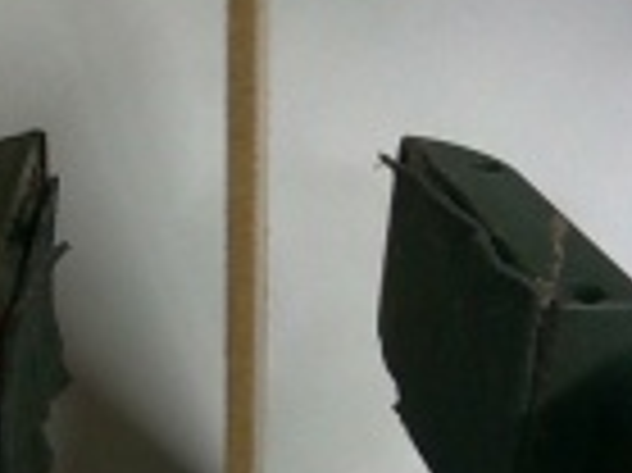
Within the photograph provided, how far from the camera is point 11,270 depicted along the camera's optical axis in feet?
0.27

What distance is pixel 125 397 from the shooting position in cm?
15.7

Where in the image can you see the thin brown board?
(243, 206)

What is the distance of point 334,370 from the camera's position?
17.1 cm

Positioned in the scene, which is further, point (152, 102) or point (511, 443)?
point (152, 102)

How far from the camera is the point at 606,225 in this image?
204 mm

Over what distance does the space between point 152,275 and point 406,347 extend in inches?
2.97

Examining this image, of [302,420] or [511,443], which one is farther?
[302,420]

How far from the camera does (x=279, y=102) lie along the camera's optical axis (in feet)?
0.64

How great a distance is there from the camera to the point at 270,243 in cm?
17.8

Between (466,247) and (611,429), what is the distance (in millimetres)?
19

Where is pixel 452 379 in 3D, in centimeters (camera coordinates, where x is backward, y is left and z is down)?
(-9.3, -1.2, 1.3)

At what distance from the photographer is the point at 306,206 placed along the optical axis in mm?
185

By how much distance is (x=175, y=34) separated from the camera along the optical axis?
7.62 inches

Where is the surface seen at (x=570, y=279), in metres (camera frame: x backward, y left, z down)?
(-0.083, -0.019, 0.003)

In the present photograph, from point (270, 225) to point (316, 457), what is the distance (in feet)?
0.14

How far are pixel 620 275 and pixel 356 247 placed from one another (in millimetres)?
101

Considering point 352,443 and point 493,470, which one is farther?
point 352,443
